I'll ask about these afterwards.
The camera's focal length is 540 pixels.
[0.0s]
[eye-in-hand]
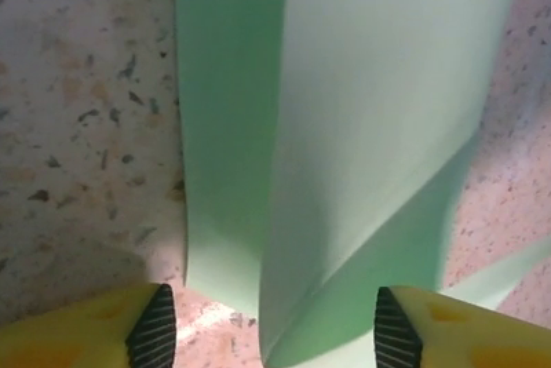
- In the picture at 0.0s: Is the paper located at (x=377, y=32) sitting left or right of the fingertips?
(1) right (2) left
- 1
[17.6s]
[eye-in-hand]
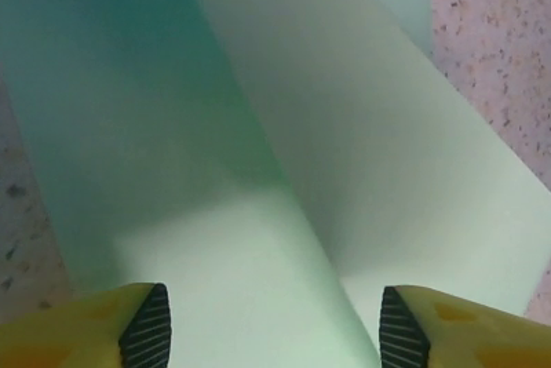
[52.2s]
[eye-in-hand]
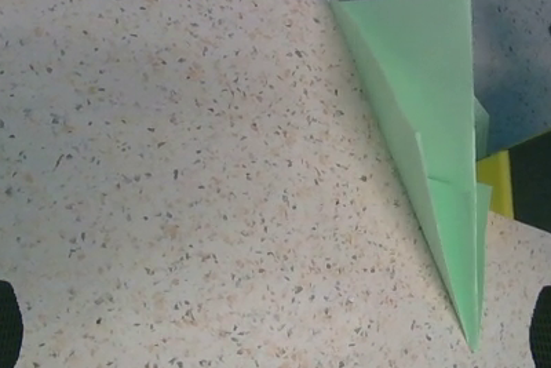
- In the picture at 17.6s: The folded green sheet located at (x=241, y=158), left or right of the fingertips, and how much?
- 0.7 centimeters to the left
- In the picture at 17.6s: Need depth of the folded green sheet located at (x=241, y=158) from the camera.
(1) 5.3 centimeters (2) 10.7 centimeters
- 2
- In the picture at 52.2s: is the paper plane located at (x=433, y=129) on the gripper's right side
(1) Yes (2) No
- 1
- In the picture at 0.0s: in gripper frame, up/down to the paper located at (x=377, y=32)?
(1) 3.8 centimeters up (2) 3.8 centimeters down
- 1
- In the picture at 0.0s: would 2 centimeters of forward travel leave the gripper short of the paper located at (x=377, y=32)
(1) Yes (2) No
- 1
